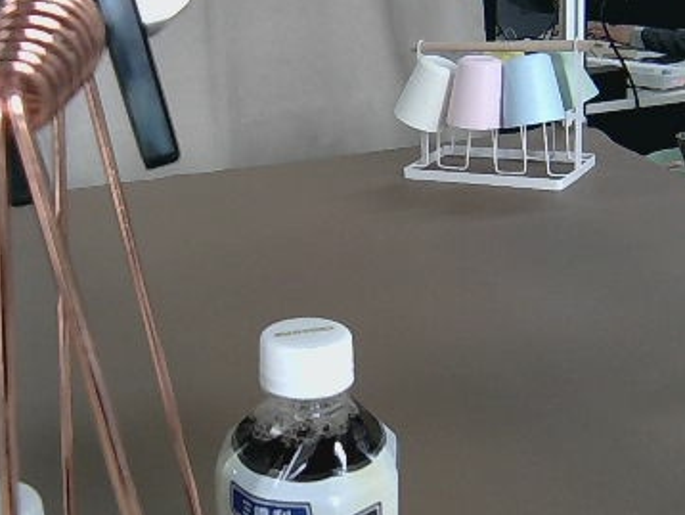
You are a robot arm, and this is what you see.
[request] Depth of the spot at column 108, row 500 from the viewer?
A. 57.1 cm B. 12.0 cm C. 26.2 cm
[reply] A
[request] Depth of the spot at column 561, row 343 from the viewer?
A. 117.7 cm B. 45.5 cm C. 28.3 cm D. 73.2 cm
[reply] D
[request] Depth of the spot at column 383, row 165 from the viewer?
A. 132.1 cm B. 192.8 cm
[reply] A
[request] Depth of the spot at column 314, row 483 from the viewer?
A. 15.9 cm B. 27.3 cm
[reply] B
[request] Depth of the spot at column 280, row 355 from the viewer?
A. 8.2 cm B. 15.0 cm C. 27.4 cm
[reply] C
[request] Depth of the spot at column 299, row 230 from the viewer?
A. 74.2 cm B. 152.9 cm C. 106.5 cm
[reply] C
